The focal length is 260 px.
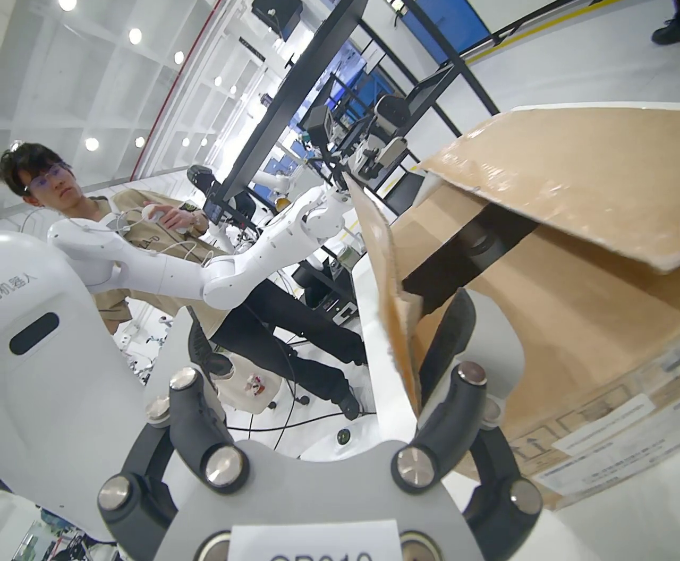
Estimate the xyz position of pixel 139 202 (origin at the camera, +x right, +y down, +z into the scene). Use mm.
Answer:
(-720, -304, 944)

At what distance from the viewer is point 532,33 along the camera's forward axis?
206.2 centimetres

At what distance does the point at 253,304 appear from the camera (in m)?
1.01

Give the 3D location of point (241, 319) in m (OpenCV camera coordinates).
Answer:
(-0.338, 0.144, 0.980)

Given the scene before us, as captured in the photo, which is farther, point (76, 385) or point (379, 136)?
point (379, 136)

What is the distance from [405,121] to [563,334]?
43.6cm

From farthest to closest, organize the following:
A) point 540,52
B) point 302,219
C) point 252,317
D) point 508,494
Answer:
1. point 540,52
2. point 252,317
3. point 302,219
4. point 508,494

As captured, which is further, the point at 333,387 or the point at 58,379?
the point at 333,387

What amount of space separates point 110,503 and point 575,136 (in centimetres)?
31.1

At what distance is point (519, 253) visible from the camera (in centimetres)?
17.1

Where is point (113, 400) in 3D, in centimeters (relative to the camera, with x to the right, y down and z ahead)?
(-32.1, 17.4, 37.2)

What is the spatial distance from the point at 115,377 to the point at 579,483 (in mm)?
550

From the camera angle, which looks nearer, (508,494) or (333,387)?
(508,494)

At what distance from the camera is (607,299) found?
120 millimetres

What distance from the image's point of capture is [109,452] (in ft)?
1.13

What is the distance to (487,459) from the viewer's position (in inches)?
2.99

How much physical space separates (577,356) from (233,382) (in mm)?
1597

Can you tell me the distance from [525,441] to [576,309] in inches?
2.89

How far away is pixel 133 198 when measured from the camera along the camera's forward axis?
940 mm

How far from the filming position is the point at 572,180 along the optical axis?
0.15m

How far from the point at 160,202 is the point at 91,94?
5.23m

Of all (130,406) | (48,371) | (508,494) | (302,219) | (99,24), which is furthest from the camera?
(99,24)

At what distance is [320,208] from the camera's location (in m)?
0.52
